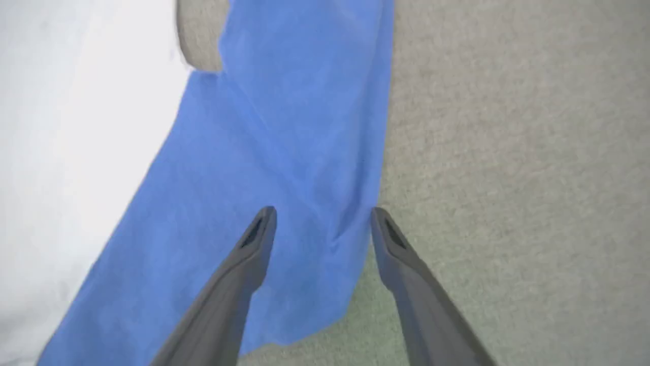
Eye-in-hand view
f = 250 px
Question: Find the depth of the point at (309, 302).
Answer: approximately 4.4 inches

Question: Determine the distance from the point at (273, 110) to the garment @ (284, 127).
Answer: approximately 0.4 inches

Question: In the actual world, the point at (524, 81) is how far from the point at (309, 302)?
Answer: approximately 6.0 inches

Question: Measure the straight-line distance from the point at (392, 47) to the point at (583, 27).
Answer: approximately 4.2 inches

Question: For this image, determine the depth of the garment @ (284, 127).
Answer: approximately 4.7 inches

